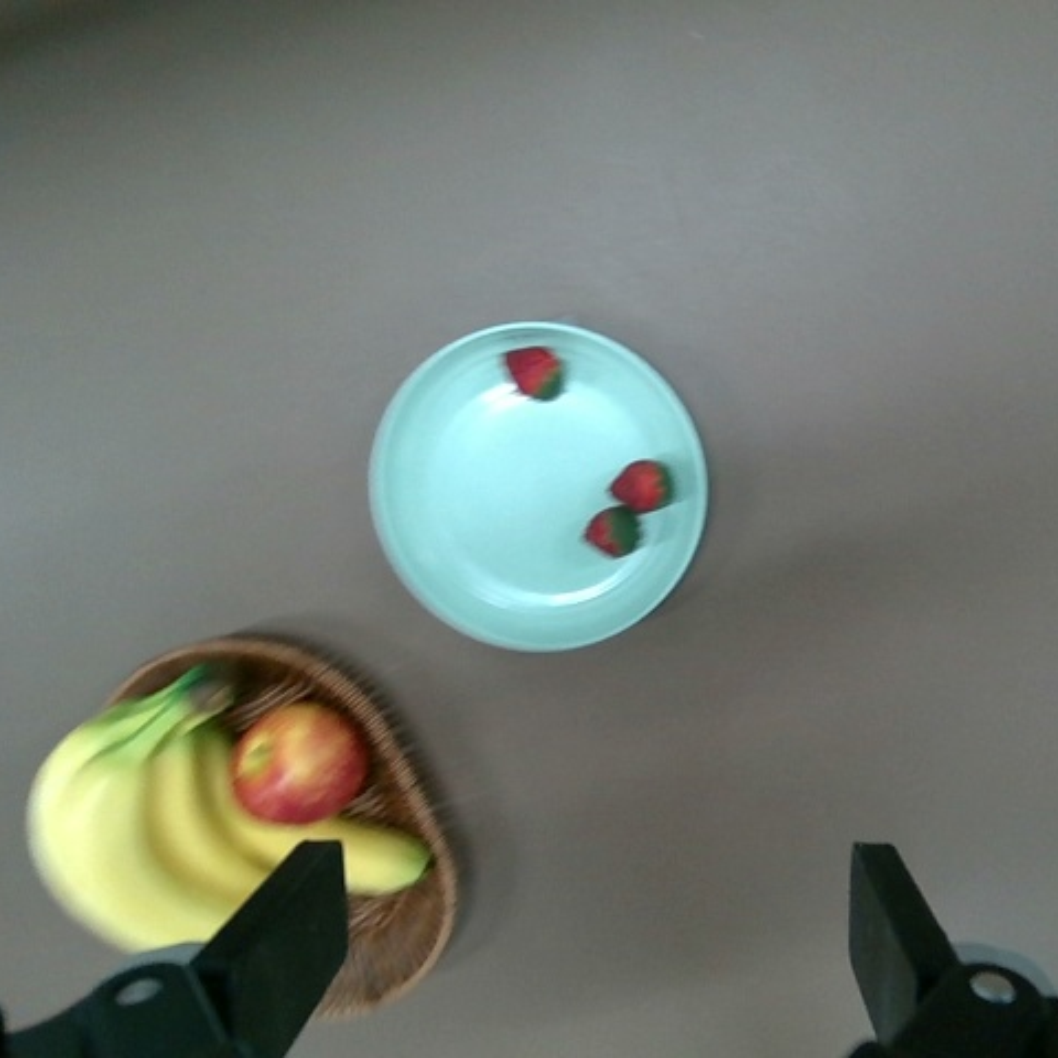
Quick check: width of the red apple?
Options: 258 millimeters | 43 millimeters | 142 millimeters | 78 millimeters
78 millimeters
Which is the more faraway one, the brown wicker basket or the red apple?
Options: the red apple | the brown wicker basket
the brown wicker basket
Checking: how far is the plate from my camera right now?
Options: 258 millimeters | 63 millimeters | 525 millimeters | 127 millimeters
525 millimeters
Guess how far the strawberry at pixel column 640, row 486 is from the lens.
Options: 774 millimeters | 210 millimeters | 325 millimeters | 502 millimeters
502 millimeters
Please check if the plate's width goes beyond 140 millimeters.
Options: Yes | No
Yes
